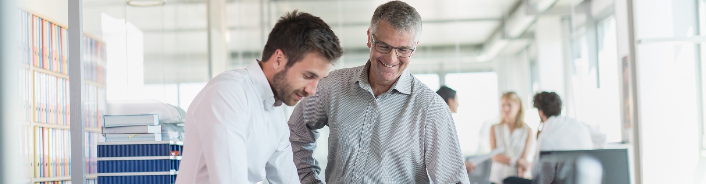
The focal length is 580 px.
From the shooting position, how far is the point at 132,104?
232 centimetres

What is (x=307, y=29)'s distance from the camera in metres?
1.47

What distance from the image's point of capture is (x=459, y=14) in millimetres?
5969

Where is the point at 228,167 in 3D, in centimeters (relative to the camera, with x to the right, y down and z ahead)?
(-27, 17, 127)

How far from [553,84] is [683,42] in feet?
9.68

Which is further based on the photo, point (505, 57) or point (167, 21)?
point (505, 57)

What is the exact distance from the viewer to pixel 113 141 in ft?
6.98

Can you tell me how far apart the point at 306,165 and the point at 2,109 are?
55.4 inches

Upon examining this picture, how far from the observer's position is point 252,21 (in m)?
6.25

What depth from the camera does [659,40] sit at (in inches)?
109

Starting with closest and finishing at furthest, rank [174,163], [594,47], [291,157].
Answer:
1. [291,157]
2. [174,163]
3. [594,47]

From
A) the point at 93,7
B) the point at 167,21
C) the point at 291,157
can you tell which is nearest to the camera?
the point at 291,157

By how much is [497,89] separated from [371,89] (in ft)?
13.4

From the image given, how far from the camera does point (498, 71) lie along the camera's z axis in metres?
5.85

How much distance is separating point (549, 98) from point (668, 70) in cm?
92

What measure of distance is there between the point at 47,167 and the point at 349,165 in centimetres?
254

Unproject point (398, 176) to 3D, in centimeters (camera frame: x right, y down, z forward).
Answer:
(15, 27, 190)

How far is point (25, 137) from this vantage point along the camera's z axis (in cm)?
341

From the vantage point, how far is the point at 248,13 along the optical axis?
6219 mm

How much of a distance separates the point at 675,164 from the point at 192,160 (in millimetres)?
3297

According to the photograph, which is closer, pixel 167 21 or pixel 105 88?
pixel 105 88

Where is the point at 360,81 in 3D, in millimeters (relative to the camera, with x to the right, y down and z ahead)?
(27, -37, 1961)

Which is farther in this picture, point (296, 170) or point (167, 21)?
point (167, 21)
